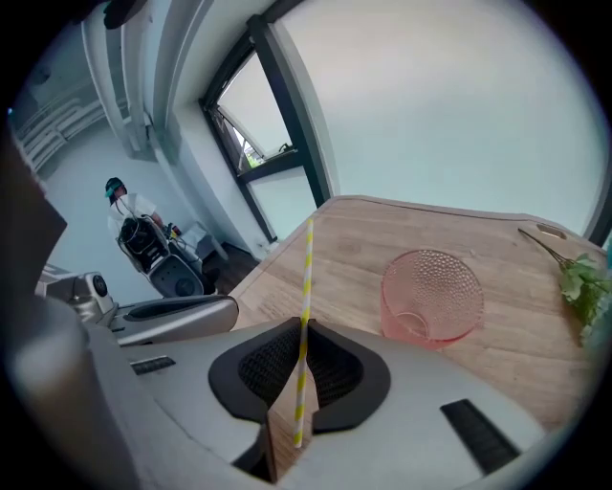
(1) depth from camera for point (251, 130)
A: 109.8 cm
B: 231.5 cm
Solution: A: 109.8 cm
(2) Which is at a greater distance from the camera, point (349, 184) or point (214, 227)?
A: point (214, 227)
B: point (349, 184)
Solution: A: point (214, 227)
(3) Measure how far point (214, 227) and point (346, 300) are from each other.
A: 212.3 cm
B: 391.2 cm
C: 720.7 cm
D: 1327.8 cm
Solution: A: 212.3 cm
